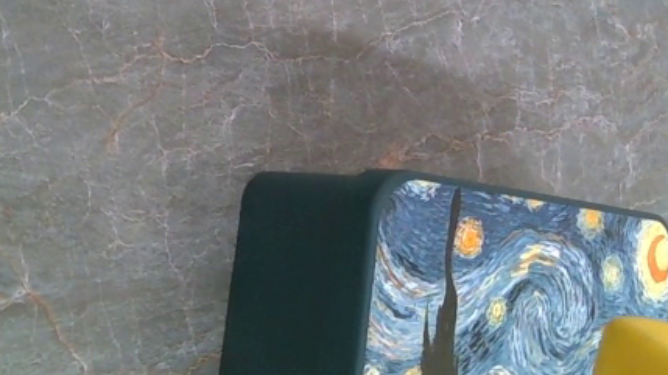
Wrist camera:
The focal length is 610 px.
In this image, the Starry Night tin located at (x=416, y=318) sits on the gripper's right.
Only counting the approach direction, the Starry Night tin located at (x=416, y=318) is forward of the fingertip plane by 6 cm.
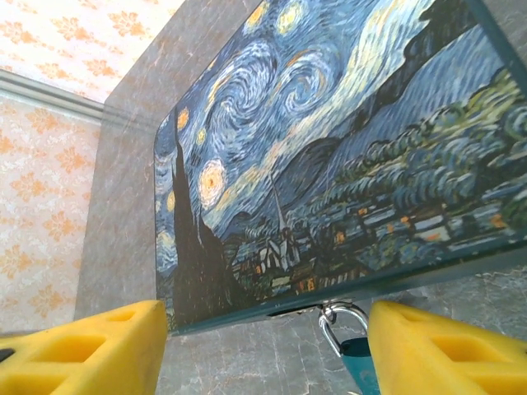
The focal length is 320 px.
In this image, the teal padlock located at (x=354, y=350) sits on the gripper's right.
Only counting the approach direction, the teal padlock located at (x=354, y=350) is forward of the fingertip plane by 2 cm.
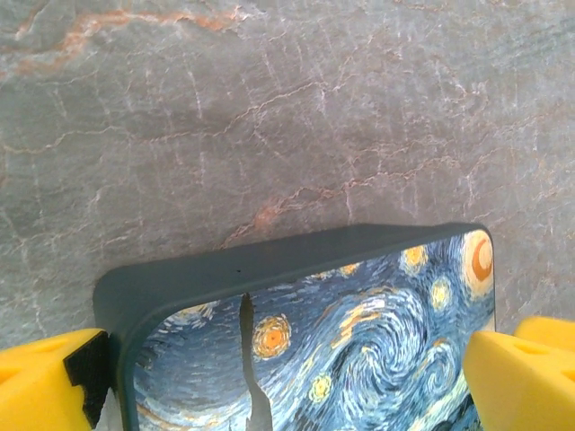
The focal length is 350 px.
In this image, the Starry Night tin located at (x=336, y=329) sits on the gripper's right.
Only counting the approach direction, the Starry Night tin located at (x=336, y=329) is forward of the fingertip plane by 2 cm.
